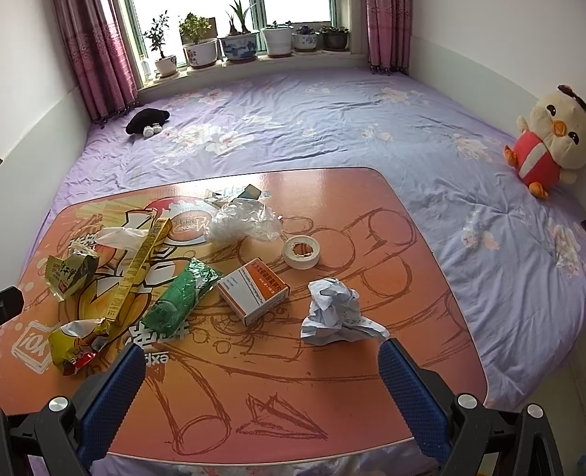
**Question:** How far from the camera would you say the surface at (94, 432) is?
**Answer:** About 2.1 in.

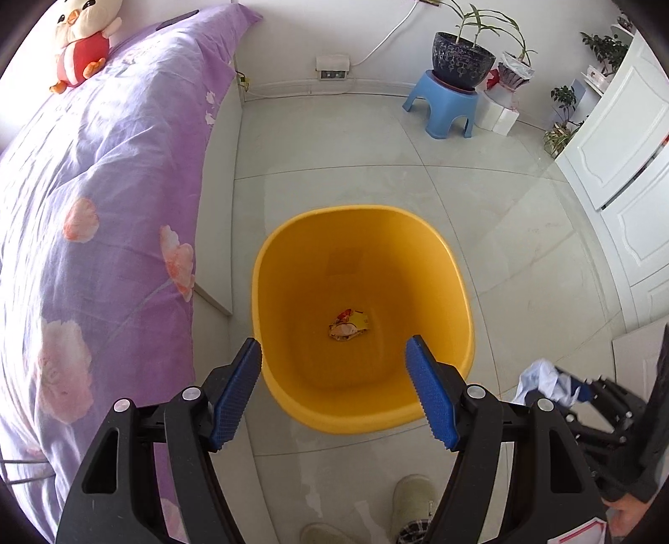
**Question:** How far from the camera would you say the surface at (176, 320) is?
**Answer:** About 7.7 in.

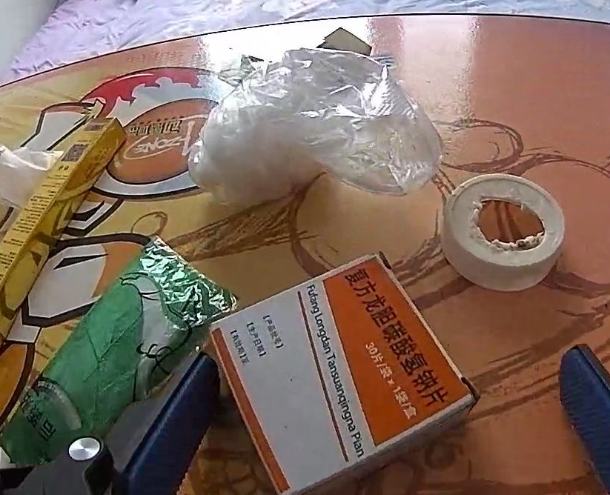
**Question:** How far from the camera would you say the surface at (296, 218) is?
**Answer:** About 6.2 in.

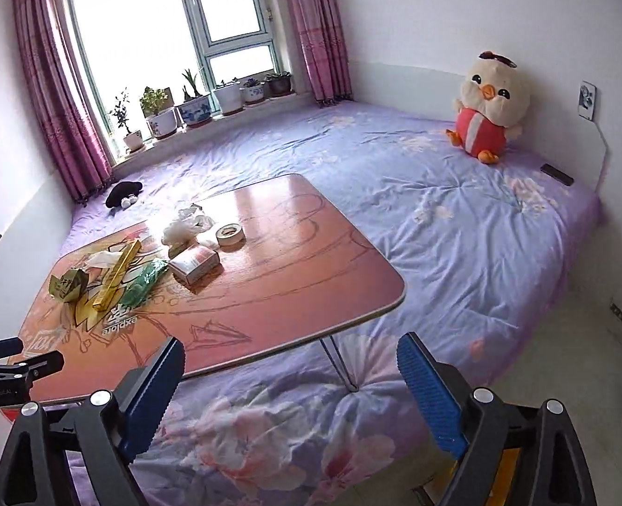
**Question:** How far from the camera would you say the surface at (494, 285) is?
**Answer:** About 21.4 in.

